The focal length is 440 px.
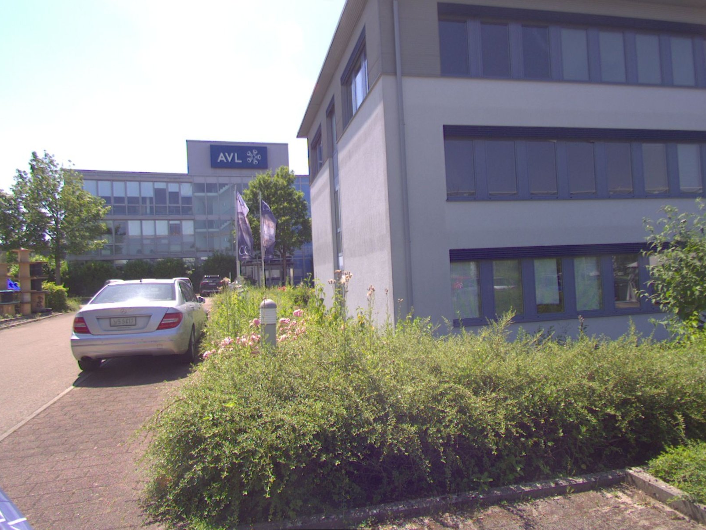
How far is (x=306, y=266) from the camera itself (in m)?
45.8

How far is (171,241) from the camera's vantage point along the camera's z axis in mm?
41777

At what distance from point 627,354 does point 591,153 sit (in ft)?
18.0

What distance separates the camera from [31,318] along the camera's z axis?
58.6 ft

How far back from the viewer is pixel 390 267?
11.3 metres

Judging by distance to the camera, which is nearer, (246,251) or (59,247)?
(246,251)

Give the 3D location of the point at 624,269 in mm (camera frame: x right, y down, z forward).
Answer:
(7679, 114, 12912)

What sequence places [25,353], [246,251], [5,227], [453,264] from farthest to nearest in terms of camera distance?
[5,227] → [246,251] → [453,264] → [25,353]

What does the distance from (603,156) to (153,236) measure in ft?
126

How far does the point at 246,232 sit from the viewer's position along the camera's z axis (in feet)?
79.2

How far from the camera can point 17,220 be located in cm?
2789

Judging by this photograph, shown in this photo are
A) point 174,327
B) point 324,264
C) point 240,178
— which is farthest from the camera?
point 240,178

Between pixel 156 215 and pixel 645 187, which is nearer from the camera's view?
pixel 645 187

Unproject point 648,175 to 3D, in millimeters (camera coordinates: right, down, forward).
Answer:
(8307, -2458, 12827)

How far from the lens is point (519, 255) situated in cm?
1200

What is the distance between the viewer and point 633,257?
523 inches

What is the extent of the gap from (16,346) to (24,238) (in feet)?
77.2

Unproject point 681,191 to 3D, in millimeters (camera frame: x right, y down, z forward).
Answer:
(9727, -2101, 13554)

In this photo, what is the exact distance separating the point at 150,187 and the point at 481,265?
37835 mm

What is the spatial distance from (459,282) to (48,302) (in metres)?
19.9

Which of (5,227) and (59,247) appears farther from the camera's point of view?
(59,247)

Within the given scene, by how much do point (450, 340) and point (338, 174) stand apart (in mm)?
8034

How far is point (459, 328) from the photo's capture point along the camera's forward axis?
37.7 feet
